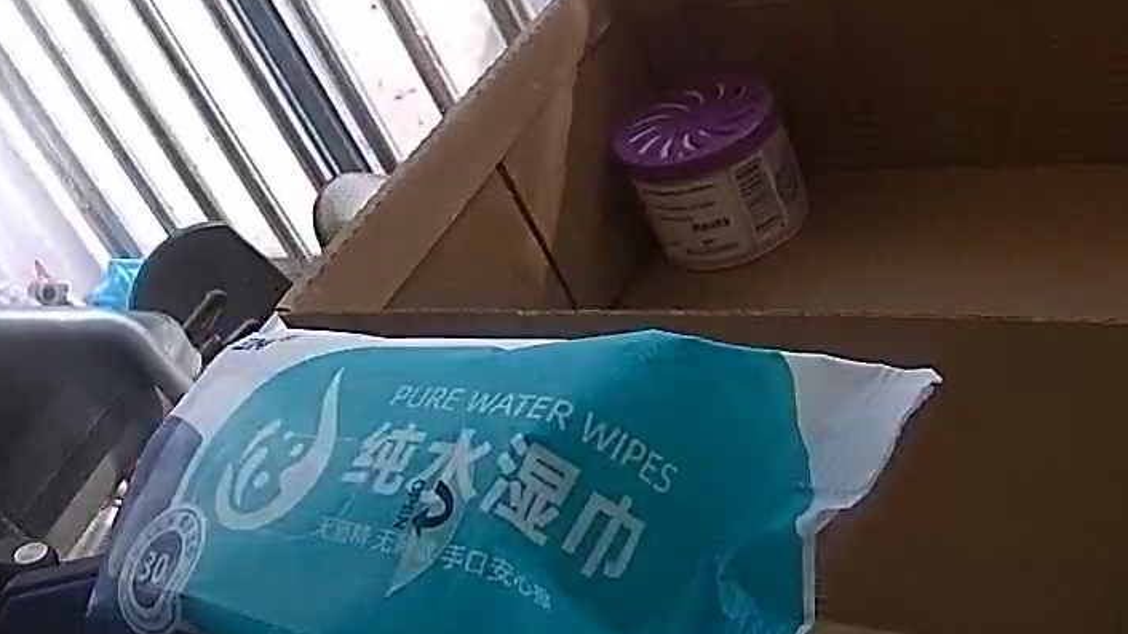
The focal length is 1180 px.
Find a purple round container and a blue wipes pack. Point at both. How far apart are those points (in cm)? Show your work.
Purple round container: pixel (705, 155), depth ~ 43.1 cm
Blue wipes pack: pixel (518, 580), depth ~ 10.2 cm
Difference across the image ~ 12.9 cm
Depth difference = 43.1 - 10.2 = 32.9 cm
Distance = sqrt(difference across the image**2 + depth difference**2) = sqrt(12.9**2 + 32.9**2) = 35.3 cm
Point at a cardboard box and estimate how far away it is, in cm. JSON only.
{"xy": [1112, 141], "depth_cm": 38.0}
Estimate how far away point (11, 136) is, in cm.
167.1
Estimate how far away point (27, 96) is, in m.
1.58
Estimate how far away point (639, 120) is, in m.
0.47
